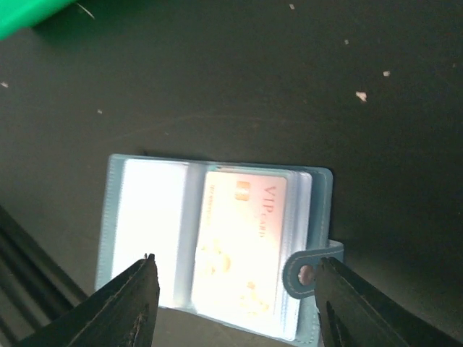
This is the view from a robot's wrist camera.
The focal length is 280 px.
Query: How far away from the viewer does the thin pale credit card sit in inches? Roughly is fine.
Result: 7 in
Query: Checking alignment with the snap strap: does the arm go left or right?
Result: right
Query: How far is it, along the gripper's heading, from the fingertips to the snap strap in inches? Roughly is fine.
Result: 1 in
